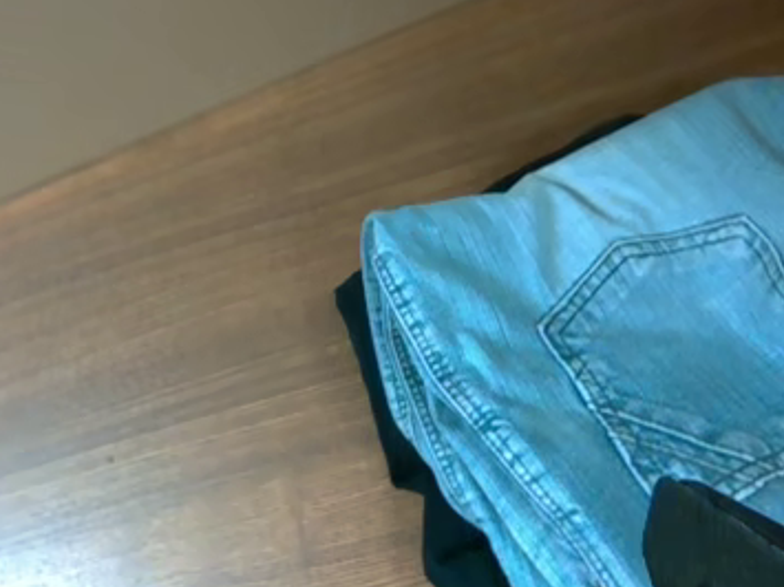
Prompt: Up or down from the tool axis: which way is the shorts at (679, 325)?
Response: down

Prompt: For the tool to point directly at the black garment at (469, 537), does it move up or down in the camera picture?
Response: down

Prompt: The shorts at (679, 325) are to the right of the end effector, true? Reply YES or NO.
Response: YES

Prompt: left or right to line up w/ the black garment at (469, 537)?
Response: right

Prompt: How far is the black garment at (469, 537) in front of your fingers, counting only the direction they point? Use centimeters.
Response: 16.4 centimetres

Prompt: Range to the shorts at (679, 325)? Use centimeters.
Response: 32.7 centimetres

